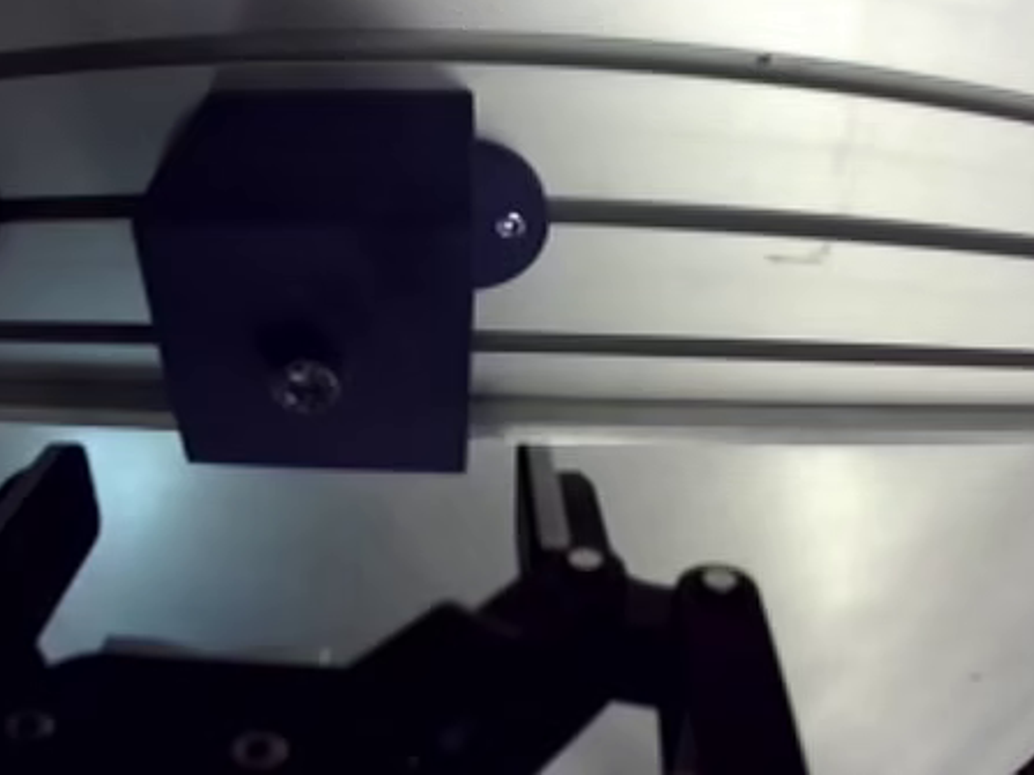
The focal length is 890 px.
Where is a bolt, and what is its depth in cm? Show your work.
Location: (308, 387)
Edges: (271, 386), (341, 386)
Size in the image = 341 - 271 = 70 px
Real size ~ 1.6 cm
Depth = focal length * real size / size in the image = 890 * 1.6 / 70 = 20.3 cm
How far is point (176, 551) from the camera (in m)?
0.35
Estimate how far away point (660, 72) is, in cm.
22.8
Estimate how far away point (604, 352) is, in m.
0.29
